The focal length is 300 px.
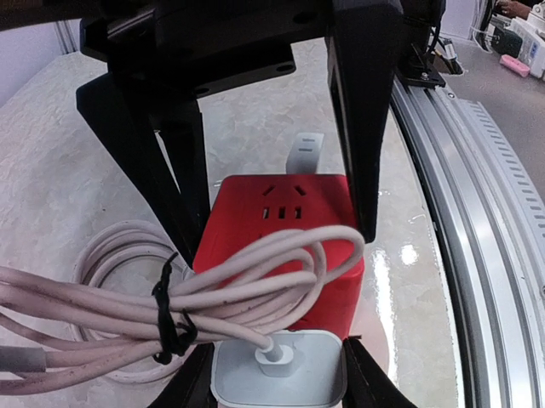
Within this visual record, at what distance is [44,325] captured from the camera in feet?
0.542

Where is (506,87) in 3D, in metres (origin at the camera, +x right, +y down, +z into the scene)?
(0.395, -0.198, 0.376)

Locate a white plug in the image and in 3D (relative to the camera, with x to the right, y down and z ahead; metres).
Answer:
(277, 370), at (0.001, 0.047, 0.076)

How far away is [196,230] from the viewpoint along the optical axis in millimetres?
118

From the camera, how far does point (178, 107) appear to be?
0.407 ft

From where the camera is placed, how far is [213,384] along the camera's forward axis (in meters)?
0.078

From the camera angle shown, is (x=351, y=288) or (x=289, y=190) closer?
(x=351, y=288)

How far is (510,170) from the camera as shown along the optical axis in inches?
9.86

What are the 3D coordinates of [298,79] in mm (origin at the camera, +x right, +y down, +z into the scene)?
(33, -161, 365)

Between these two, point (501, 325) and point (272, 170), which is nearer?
point (501, 325)

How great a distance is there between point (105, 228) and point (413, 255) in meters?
0.241

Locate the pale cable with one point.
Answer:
(103, 256)

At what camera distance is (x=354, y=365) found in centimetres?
7.5

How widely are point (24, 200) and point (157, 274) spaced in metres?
0.201

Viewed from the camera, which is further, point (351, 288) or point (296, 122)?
point (296, 122)

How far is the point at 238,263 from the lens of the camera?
0.064 meters

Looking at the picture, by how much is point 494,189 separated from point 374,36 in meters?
0.249

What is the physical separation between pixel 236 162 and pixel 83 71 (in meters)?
0.433

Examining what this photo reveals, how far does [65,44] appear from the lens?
0.589 m
